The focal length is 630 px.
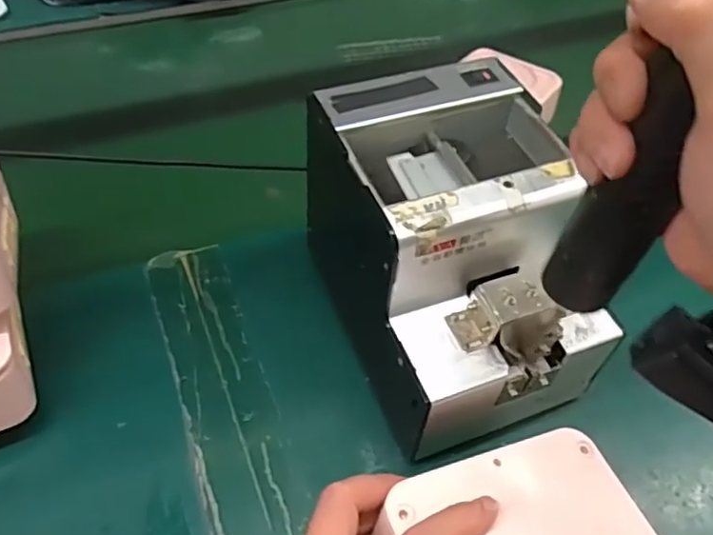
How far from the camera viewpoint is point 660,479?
1.249 feet

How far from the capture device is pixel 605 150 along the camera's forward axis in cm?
22.3

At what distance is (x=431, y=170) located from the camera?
359 mm

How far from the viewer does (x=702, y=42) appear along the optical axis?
0.174 meters

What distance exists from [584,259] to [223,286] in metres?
0.273

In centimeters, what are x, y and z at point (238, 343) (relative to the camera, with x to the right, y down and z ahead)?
(-8.0, 5.1, 42.7)

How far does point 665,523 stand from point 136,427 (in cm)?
32.1

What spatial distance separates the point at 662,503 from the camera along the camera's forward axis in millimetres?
374

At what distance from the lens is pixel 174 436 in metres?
0.384

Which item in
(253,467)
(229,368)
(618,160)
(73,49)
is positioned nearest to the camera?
(618,160)

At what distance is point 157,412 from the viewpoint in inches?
15.53

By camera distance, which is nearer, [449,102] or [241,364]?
[449,102]

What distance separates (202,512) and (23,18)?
62.3cm

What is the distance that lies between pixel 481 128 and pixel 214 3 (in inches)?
18.85

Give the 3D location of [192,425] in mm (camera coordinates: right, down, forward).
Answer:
(-101, 97, 389)

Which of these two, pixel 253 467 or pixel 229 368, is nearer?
pixel 253 467

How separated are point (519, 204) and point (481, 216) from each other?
0.87 inches

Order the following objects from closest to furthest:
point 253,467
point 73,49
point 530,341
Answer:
point 530,341
point 253,467
point 73,49

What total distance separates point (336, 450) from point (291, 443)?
0.091 feet

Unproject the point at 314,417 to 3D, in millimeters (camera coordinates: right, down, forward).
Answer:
(-26, 94, 398)

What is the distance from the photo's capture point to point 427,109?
36.9 centimetres

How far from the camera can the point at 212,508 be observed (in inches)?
14.09

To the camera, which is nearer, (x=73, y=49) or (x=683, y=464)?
(x=683, y=464)
